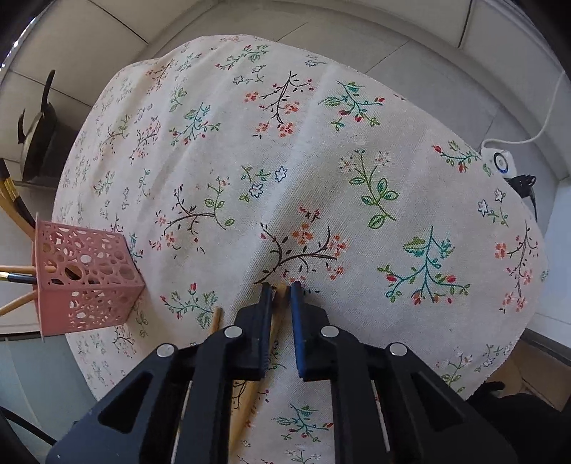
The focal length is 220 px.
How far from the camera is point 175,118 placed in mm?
167

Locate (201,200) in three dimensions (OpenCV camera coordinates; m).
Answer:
(-0.057, -0.026, 0.148)

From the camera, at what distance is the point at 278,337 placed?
0.125 m

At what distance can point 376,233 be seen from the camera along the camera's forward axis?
0.112 m

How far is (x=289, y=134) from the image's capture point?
131mm

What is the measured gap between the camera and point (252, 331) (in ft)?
0.265

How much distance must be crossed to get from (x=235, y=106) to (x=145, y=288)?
0.553ft

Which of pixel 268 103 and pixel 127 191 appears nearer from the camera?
pixel 268 103

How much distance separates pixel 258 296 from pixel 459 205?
0.436ft

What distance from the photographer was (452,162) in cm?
9.8

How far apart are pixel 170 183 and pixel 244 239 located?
85mm

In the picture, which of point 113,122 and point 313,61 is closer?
point 313,61

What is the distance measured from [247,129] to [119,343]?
260 mm

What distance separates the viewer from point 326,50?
140mm

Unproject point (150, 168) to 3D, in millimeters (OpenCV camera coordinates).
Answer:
(-121, -63, 171)

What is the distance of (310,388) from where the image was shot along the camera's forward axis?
11.5cm

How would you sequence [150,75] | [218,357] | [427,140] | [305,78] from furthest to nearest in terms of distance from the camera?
[150,75] → [305,78] → [427,140] → [218,357]
